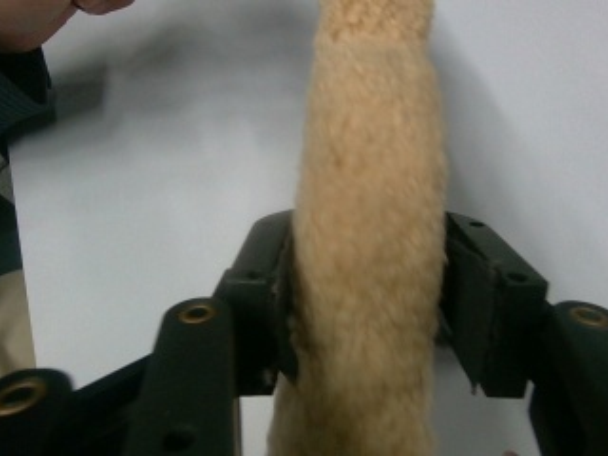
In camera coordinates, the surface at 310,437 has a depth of 79 millimeters.
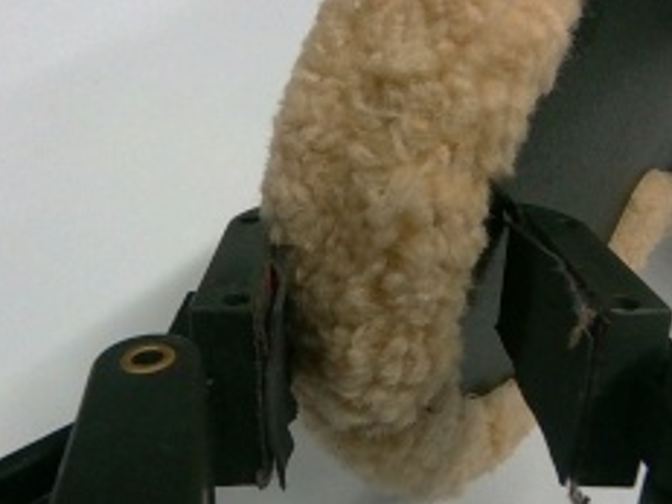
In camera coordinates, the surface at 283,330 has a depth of 90 millimeters.
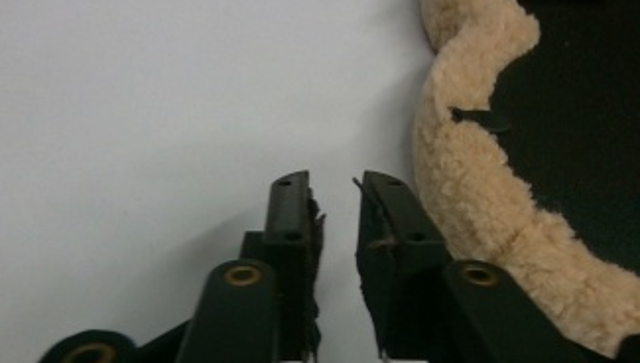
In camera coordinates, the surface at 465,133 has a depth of 131 millimeters.
